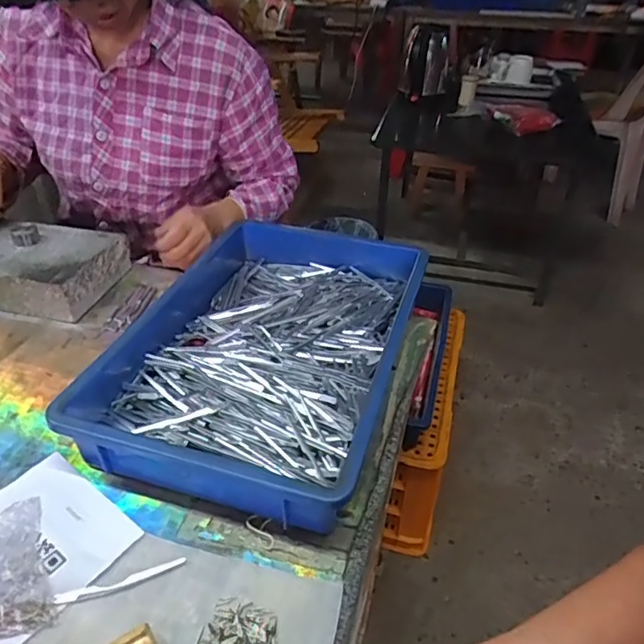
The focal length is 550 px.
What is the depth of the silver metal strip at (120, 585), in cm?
45.8
